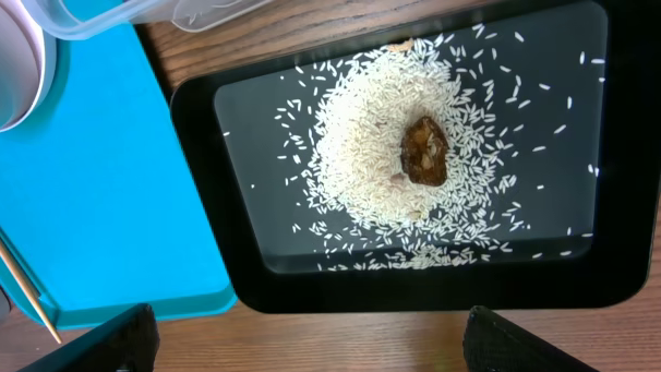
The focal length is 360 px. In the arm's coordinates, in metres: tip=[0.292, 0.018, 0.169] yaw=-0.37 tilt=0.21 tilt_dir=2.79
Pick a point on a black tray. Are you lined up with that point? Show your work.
Black tray: pixel (617, 164)
Where the gripper would land: (362, 145)
Gap right in the picture ~ 0.153 m
Gap up in the picture ~ 0.001 m
Picture right, in the arm's axes = (cos(yaw), sin(yaw)) = (cos(-0.37), sin(-0.37)) = (0.932, -0.362)
Picture up, in the arm's axes = (-sin(yaw), cos(yaw)) = (0.362, 0.932)
Move = gap right * picture right + gap up * picture up = 0.153 * (0.932, -0.362) + 0.001 * (0.362, 0.932) = (0.143, -0.054) m
New position = tip + move = (0.292, 0.018) + (0.143, -0.054) = (0.435, -0.036) m
Length of the move = sqrt(0.143**2 + (-0.054)**2) = 0.153 m
Lined up (within 0.02 m)? 0.153 >= 0.02, so no
